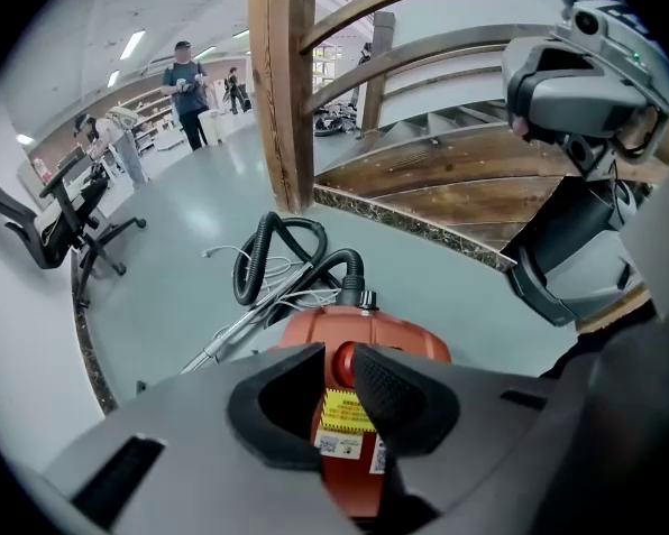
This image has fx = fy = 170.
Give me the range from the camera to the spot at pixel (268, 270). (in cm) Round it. 66 centimetres
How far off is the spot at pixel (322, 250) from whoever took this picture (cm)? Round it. 65 centimetres
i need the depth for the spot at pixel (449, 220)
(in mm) 652 millimetres
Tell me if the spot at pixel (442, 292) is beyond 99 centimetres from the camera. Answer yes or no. no
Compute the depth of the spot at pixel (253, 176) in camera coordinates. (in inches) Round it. 41 inches
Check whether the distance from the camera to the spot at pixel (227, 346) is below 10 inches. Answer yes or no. no
